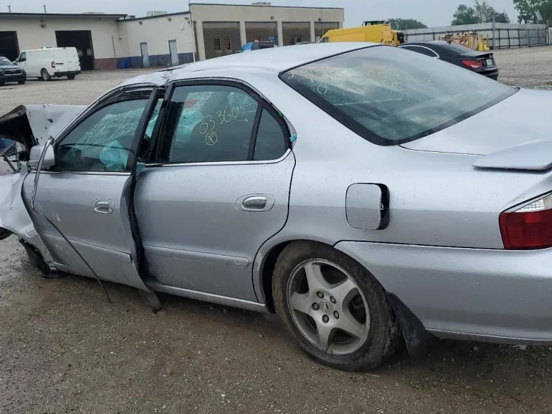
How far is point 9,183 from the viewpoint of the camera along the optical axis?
4.78 metres

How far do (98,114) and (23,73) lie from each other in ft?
116

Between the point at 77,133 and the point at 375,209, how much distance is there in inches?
92.6

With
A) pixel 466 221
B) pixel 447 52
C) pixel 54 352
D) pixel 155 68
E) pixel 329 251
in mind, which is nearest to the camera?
pixel 466 221

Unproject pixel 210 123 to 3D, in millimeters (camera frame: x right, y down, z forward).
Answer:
(-355, -451, 3504)

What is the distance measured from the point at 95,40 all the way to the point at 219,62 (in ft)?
179

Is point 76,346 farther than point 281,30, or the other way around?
point 281,30

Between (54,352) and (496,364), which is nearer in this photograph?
(496,364)

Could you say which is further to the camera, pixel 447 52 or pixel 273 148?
pixel 447 52

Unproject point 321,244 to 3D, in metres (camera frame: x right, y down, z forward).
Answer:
(0.21, 0.17, 2.94)

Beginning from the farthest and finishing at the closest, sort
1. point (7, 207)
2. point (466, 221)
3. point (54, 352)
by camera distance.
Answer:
point (7, 207) > point (54, 352) > point (466, 221)

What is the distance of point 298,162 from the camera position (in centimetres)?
300

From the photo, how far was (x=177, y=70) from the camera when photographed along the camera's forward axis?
3822mm

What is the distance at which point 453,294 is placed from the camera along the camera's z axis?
2.56m

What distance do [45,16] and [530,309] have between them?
54.3 meters

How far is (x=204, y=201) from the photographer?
131 inches

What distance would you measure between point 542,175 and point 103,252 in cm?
265

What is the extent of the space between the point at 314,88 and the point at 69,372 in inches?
77.9

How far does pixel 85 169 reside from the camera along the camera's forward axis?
4071 millimetres

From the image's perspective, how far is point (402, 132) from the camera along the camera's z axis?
2.93 m

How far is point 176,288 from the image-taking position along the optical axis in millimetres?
3765

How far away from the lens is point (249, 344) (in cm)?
360

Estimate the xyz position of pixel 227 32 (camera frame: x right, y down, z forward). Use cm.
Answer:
(-416, -1495, 5531)
